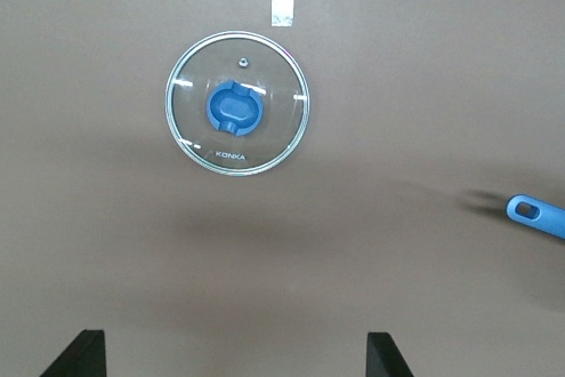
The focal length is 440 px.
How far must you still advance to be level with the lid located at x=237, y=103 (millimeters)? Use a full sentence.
For the fingertips to be even with the lid located at x=237, y=103, the arm must advance 360 millimeters.
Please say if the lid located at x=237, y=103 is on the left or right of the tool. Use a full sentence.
The lateral correction needed for the lid located at x=237, y=103 is to the left.
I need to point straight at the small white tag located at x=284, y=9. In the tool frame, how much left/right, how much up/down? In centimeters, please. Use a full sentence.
The sideways and vertical offset from the gripper's axis to the small white tag located at x=284, y=9 is 3.1 centimeters to the right and 21.8 centimeters up.
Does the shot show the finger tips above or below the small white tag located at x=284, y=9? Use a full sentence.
The finger tips appear below the small white tag located at x=284, y=9 in the shot.
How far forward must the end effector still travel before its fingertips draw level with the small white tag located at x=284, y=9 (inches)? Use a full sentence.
Moving straight along its axis, the tool tip reaches the level of the small white tag located at x=284, y=9 after 14.2 inches.
